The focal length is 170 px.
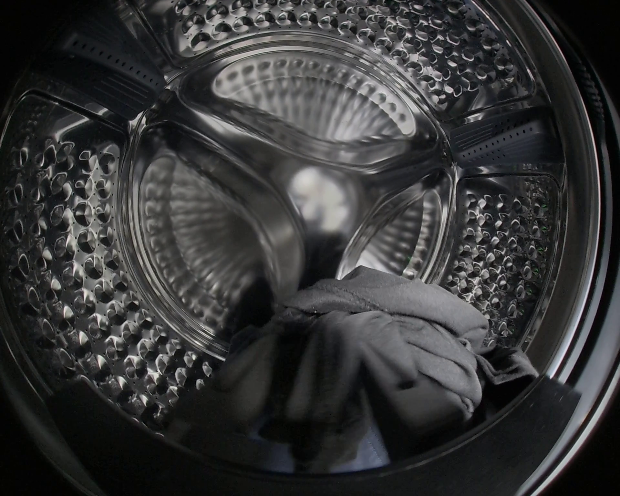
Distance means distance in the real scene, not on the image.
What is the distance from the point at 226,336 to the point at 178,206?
0.179 metres

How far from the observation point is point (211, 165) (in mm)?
150

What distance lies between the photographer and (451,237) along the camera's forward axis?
9.36 inches

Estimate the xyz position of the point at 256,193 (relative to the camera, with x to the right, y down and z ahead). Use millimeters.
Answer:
(-53, -55, 161)

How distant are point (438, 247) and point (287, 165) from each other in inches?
11.17

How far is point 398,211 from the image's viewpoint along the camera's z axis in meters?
0.209

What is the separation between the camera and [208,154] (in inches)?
5.76

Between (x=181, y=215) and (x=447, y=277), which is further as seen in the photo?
(x=447, y=277)

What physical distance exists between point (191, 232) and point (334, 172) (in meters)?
0.178

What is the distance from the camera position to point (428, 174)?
20.5 centimetres

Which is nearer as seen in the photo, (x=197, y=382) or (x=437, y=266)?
(x=197, y=382)

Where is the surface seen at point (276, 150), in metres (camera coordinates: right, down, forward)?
(-0.033, -0.099, 0.154)

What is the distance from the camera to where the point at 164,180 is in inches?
5.87

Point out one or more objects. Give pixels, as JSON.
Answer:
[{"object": "drum", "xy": [64, 226]}]

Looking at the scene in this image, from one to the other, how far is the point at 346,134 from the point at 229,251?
19.2 cm

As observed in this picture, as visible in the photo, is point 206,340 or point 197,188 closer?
point 197,188

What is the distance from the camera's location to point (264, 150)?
0.152m

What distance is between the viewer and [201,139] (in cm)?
14.1
